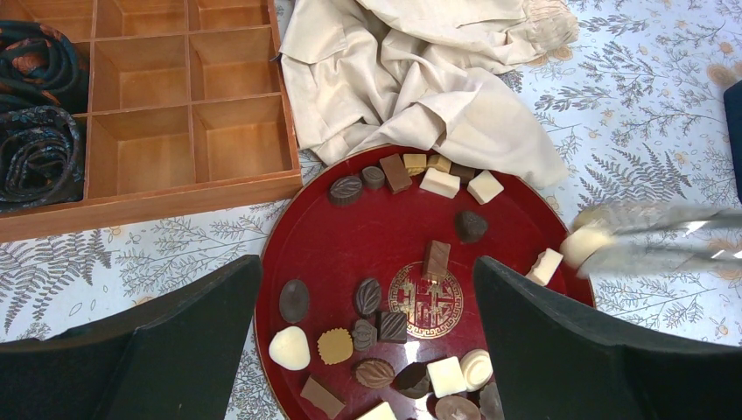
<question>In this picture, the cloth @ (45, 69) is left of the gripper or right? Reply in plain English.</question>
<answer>To line up with the cloth @ (45, 69), the gripper must shift left.</answer>
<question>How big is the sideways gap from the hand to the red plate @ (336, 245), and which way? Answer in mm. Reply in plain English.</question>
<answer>The side-to-side move that centers the gripper on the red plate @ (336, 245) is 32 millimetres to the left.</answer>
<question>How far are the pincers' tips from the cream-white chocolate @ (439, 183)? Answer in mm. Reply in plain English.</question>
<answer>The Euclidean distance from the gripper fingertips to the cream-white chocolate @ (439, 183) is 235 millimetres.</answer>
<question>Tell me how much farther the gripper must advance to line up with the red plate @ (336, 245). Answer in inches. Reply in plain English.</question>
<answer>Only counting the approach direction, the red plate @ (336, 245) is forward of the fingertip plane by 4.8 inches.</answer>
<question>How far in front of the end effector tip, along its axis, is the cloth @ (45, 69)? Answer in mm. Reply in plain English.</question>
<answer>Ignoring sideways offset, the cloth @ (45, 69) is ahead of the fingertips along the tool axis by 216 millimetres.</answer>
